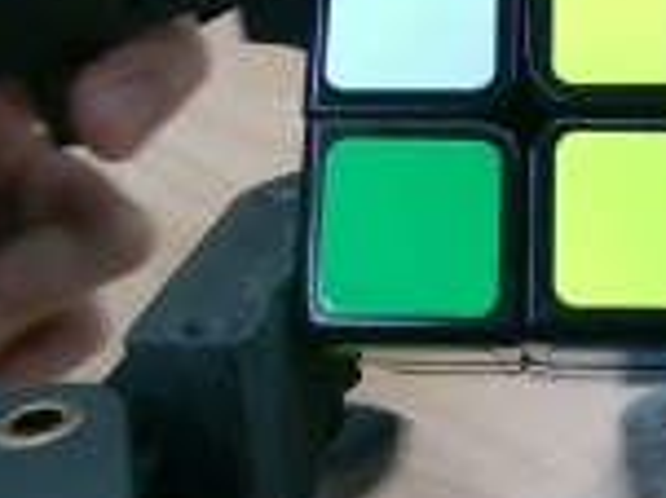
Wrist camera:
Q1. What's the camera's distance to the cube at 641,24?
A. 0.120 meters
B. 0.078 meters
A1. B. 0.078 meters

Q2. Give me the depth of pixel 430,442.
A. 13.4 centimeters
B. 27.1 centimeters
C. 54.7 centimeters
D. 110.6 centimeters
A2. B. 27.1 centimeters

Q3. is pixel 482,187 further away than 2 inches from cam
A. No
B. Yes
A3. B. Yes

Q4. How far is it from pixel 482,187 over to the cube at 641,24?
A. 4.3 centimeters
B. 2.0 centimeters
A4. B. 2.0 centimeters

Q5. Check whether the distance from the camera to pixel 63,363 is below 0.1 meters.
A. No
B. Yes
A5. A. No

